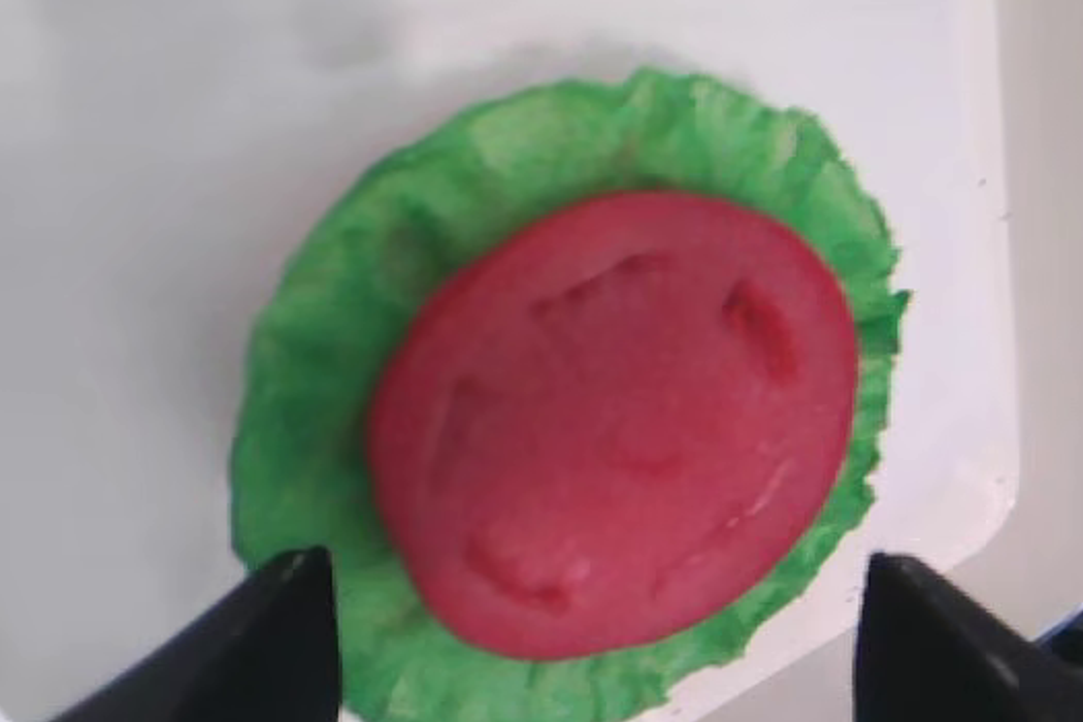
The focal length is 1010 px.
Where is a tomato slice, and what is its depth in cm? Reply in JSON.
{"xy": [611, 415], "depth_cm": 15.1}
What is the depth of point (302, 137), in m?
0.148
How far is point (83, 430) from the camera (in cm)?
14.8
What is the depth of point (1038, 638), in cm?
25.4
